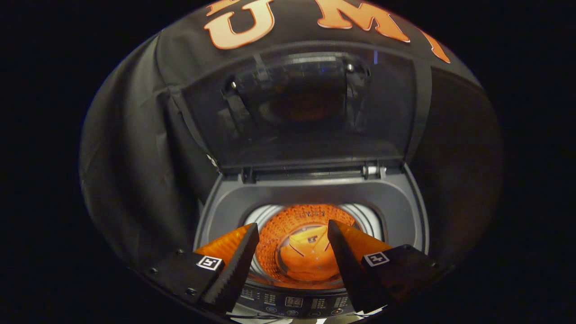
Using depth, how far is the spot at pixel (375, 245) from the hinge at (374, 170), in cm?
In the real scene, the spot at pixel (375, 245) and the hinge at (374, 170) are separated by 16.6 cm, point to point.
how far is the spot at pixel (178, 128) from the top-loading washing machine at (310, 197) in real life
Measure in cm.
The 3D distance between the top-loading washing machine at (310, 197) and the spot at pixel (178, 128) comes to 69.7 cm.
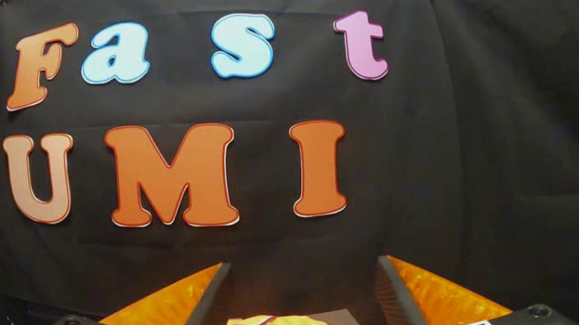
Using depth, how far is the spot at pixel (558, 86) from the spot at pixel (350, 130), in cm?
In the real scene, the spot at pixel (558, 86) and the spot at pixel (350, 130) are separated by 65.5 cm, point to point.
how far is the spot at pixel (348, 7) from the spot at pixel (162, 64) in real life
Measure in cm.
The 3D distance between the spot at pixel (162, 64) and the spot at pixel (348, 7) comes to 66.8 cm.
